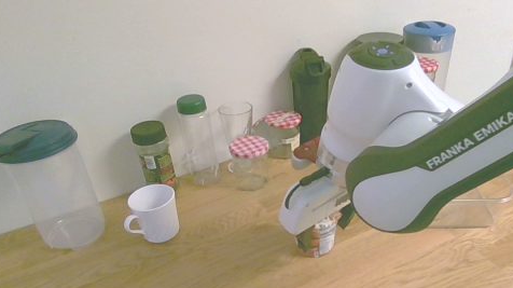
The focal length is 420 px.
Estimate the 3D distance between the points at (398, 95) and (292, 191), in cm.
17.4
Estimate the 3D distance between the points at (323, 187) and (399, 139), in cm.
16.0
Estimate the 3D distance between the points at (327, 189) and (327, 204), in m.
0.038
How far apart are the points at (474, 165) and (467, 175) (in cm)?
1.1
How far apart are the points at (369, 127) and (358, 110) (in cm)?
2.5
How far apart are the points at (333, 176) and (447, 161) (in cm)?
21.0
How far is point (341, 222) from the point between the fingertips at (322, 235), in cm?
4.1
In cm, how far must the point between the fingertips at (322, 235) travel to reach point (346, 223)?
4.6
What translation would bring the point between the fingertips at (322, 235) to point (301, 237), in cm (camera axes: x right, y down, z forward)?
-3.9, 0.0, -4.9
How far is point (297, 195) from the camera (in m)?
0.551
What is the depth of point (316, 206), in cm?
58.3
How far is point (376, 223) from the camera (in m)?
0.430
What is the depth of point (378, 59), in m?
0.445
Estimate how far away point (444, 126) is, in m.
0.353
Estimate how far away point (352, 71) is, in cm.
45.2
